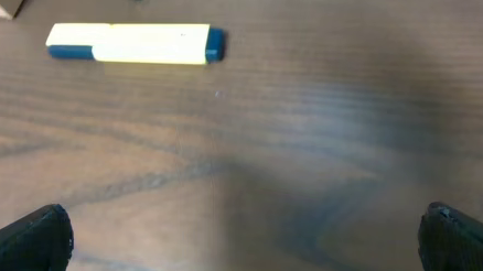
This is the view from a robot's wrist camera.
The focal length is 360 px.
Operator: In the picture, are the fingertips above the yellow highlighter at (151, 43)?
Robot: No.
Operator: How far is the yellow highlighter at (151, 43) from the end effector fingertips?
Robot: The fingertips are 6.2in from the yellow highlighter at (151, 43).
